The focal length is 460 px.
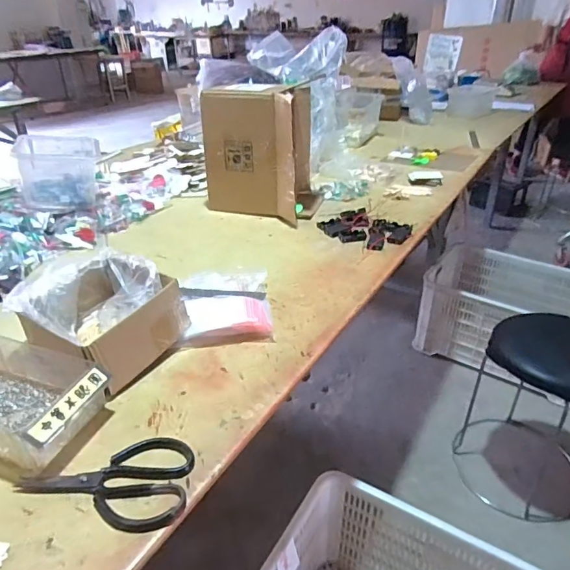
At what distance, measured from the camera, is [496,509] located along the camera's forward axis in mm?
1265

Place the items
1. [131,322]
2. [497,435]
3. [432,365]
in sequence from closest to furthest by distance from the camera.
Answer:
[131,322], [497,435], [432,365]

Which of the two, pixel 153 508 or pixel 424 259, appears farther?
pixel 424 259

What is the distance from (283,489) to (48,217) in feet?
3.19

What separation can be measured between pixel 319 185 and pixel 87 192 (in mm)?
628

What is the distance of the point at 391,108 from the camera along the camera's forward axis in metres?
2.26

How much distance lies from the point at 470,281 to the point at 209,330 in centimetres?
164.0

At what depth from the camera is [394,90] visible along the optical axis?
7.079ft

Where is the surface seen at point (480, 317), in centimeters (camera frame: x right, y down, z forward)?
(71.4, 12.0, 166.9)

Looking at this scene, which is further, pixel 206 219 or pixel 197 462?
pixel 206 219

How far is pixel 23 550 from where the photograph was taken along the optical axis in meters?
0.45

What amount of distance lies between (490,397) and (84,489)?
4.662ft

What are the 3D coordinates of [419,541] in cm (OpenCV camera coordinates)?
(27.6, 52.6, 94.0)

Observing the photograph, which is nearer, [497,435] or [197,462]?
[197,462]

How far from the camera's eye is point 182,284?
86.8 centimetres

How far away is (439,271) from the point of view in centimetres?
194.0

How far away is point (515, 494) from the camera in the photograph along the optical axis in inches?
51.08

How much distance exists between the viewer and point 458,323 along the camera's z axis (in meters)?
1.73

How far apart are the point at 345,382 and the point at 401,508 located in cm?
79.3

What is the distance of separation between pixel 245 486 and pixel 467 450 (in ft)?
2.31

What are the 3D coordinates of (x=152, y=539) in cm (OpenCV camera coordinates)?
(-13.1, 25.2, 45.4)

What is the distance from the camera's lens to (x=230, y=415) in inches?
23.15

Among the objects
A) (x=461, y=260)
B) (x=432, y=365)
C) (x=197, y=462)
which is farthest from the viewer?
(x=461, y=260)
